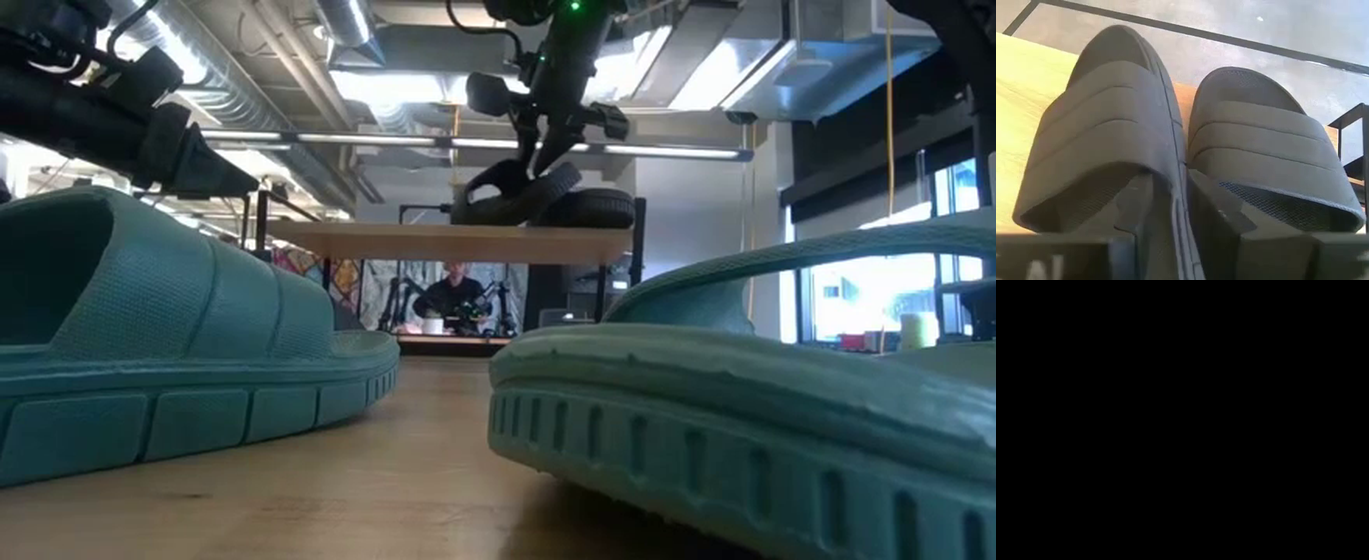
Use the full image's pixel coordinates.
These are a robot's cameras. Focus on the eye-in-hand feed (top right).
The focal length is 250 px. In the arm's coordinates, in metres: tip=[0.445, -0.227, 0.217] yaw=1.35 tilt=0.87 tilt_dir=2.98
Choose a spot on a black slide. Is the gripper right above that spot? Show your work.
Black slide: pixel (1108, 132)
Spot straight below the gripper: (1176, 182)
Offset right in the image ≈ -0.029 m
Offset up in the image ≈ 0.020 m
Image right, in the arm's axes = (cos(yaw), sin(yaw)) = (cos(1.35), sin(1.35)) = (0.219, 0.976)
Image up, in the arm's axes = (-sin(yaw), cos(yaw)) = (-0.976, 0.219)
Move = offset right × image right + offset up × image up = -0.029 × (0.219, 0.976) + 0.020 × (-0.976, 0.219) = (-0.026, -0.024) m
New position = tip + move = (0.445, -0.227) + (-0.026, -0.024) = (0.419, -0.251) m
Length of the move = √((-0.026)² + (-0.024)²) = 0.035 m
Lined up (within 0.02 m)? 0.035 ≥ 0.02, so no
